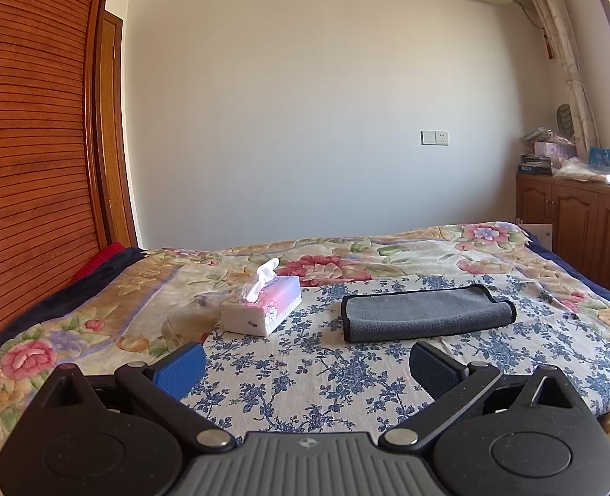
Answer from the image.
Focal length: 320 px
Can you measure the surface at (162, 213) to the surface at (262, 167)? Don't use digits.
Seventy-two centimetres
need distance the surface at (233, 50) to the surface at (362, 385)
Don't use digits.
One hundred ninety-one centimetres
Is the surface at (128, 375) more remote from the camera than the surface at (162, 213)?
Nope
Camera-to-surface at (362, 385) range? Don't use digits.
Thirty-six centimetres
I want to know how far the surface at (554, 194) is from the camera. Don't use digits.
One hundred thirty centimetres
